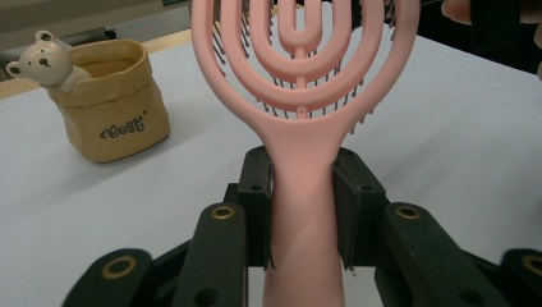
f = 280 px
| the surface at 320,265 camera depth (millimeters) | 75 |
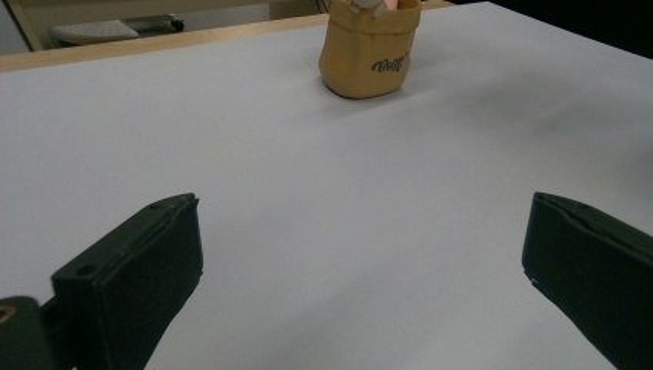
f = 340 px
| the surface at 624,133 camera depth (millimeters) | 306 |
